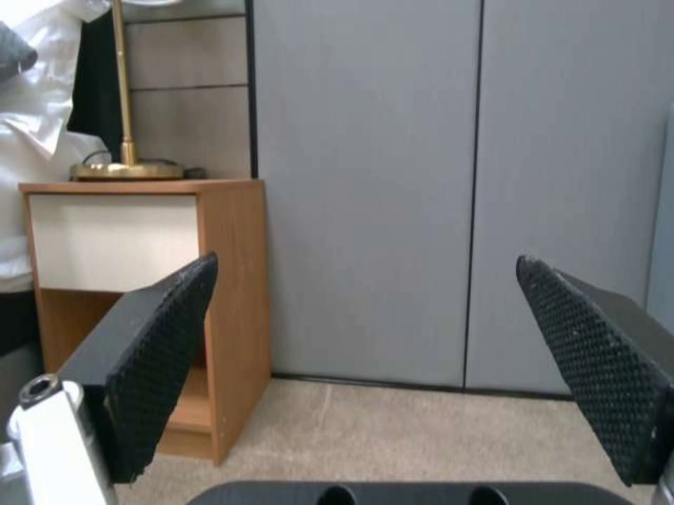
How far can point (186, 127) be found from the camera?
0.956 metres

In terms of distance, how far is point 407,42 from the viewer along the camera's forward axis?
0.801 meters

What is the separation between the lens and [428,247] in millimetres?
885

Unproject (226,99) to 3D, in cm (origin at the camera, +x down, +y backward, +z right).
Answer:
(-31.2, -92.0, -29.8)

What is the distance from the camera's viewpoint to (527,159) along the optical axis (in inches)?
31.05

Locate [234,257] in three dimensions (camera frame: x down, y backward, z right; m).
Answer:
(0.007, -0.808, -0.241)

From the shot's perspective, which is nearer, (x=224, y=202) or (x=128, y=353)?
(x=128, y=353)

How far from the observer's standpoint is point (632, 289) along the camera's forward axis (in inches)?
31.12

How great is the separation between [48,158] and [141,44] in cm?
35.0

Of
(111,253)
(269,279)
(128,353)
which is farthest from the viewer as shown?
(269,279)

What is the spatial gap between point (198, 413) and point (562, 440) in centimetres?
81.7

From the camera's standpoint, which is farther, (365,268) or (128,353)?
(365,268)

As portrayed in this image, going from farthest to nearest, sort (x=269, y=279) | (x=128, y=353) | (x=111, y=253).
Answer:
(x=269, y=279) > (x=111, y=253) > (x=128, y=353)

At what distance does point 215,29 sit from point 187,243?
47.7 centimetres

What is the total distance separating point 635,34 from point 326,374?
0.944 m

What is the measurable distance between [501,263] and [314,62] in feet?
1.969

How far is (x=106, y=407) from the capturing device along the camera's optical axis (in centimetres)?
7.3

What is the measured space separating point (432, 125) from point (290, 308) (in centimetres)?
54.6

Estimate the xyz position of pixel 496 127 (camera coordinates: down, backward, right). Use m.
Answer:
(-0.220, -0.792, 0.370)

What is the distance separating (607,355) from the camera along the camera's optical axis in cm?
8.4

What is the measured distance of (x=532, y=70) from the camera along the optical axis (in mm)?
751

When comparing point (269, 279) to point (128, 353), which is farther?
point (269, 279)

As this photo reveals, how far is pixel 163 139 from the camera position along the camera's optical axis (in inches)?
38.34
